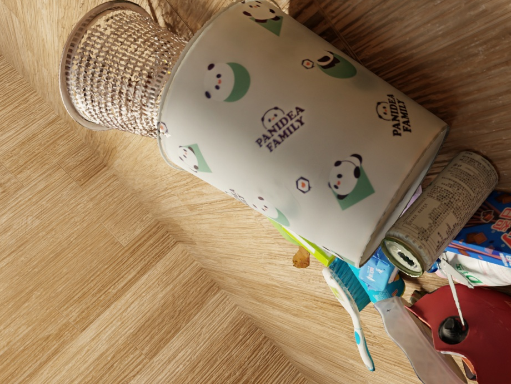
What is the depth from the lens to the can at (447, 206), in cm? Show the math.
Edge pixels: (486, 158), (396, 267)
True size across the line of sight ≈ 15.3 cm
Size in the image = √((486 - 396)² + (267 - 158)²) = 141 px
Focal length ≈ 510 px
Distance = focal length × true size / size in the image = 510 × 15.3 / 141 = 55.3 cm
